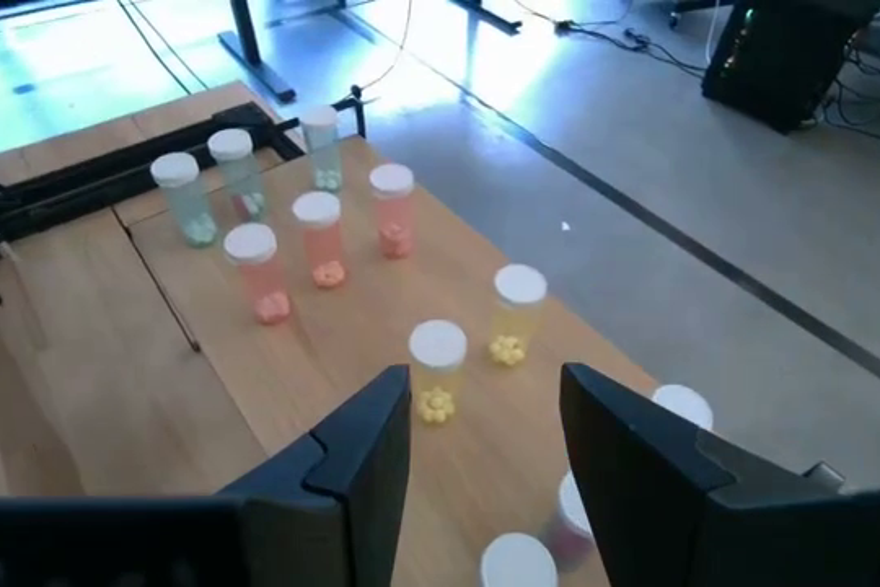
Along the gripper's pointing direction, the pink-filled bottle located at [250, 243] lies ahead of the fingertips by 7.0 inches.
Aligning the claw with the white cap located at [519, 564] in the gripper frame takes 0.6 inches right and 3.8 inches down.
In this image, the pink-filled bottle located at [250, 243] sits on the gripper's left.
